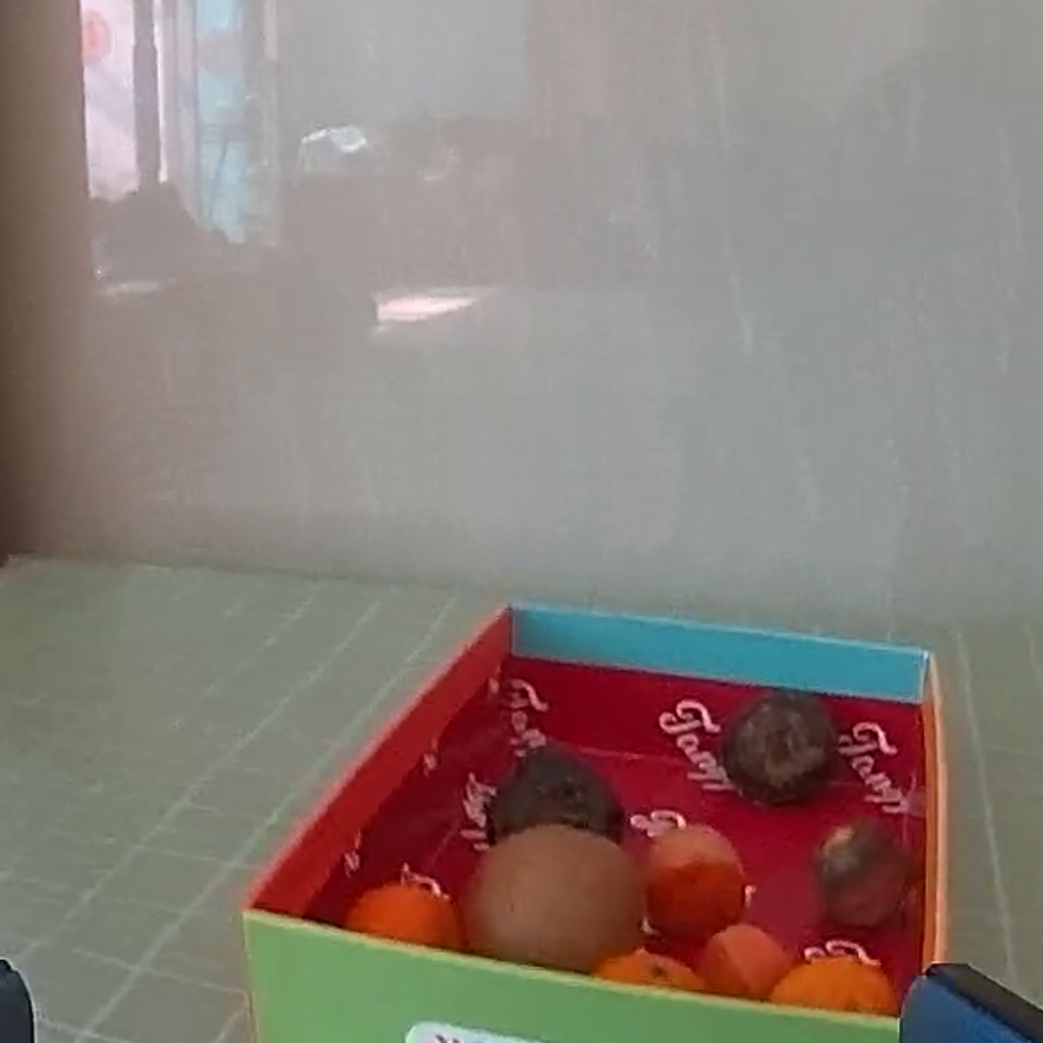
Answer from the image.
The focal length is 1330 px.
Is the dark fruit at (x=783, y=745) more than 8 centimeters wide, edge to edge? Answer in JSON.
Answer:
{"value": false}
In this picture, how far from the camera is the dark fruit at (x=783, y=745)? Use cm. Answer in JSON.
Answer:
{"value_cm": 46.2}
